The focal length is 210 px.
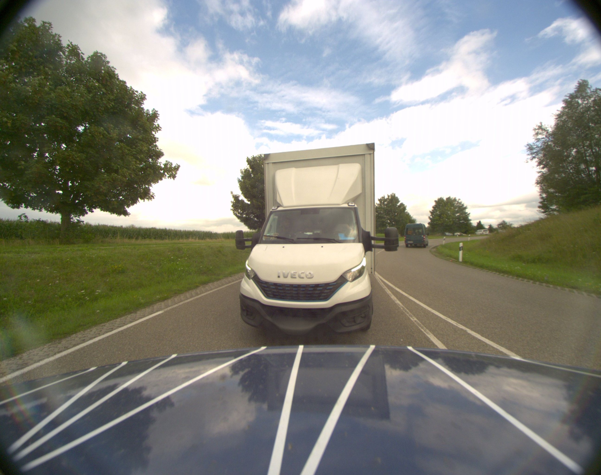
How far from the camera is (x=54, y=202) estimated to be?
434 inches

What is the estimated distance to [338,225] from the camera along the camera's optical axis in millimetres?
4282

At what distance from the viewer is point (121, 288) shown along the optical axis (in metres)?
6.39

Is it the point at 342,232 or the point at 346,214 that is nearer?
the point at 346,214

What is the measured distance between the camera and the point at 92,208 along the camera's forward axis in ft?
36.5

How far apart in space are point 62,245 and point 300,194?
47.0 feet

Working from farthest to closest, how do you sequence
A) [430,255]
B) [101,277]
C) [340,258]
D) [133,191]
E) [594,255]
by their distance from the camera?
[430,255]
[133,191]
[594,255]
[101,277]
[340,258]

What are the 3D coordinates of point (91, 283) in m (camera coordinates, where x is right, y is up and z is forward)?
(-6.10, -1.27, 6.13)

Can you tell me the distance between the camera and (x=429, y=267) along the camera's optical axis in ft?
35.4

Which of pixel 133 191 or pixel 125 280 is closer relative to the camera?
pixel 125 280

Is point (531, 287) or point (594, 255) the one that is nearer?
point (531, 287)

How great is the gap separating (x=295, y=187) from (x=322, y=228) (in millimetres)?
1075

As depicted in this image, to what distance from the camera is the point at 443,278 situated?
26.5 ft

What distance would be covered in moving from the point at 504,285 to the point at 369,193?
6.57 m

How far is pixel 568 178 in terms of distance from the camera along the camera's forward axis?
17.4 meters

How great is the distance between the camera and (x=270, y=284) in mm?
2751

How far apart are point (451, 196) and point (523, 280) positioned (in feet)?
196

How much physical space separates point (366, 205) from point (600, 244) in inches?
518

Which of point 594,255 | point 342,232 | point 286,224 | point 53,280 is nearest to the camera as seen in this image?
point 342,232

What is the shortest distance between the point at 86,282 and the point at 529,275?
1468cm

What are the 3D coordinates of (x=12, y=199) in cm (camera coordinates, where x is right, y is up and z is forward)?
(-1337, 185, 977)

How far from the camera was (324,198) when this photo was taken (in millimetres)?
4114

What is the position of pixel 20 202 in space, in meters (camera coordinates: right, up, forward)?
(-13.23, 1.76, 9.95)
